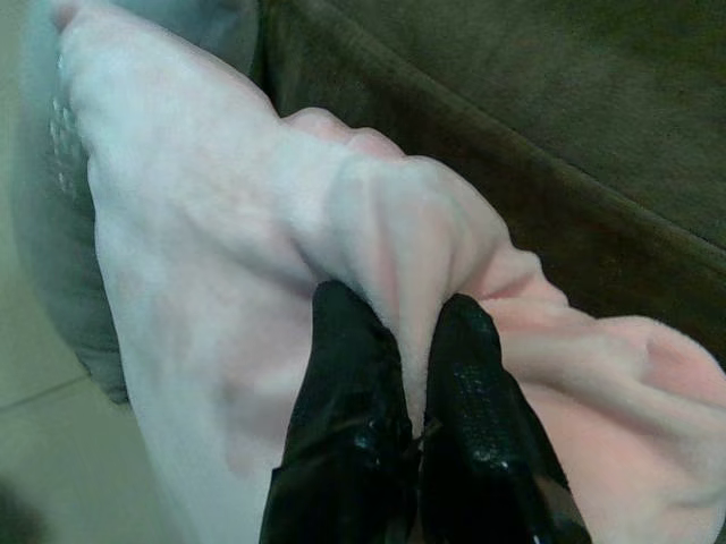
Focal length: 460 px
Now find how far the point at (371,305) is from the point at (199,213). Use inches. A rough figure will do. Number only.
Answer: 3
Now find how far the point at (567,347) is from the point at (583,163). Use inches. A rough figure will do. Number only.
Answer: 4
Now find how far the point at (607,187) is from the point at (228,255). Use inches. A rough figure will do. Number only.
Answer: 5
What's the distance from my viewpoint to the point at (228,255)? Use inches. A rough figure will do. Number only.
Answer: 5
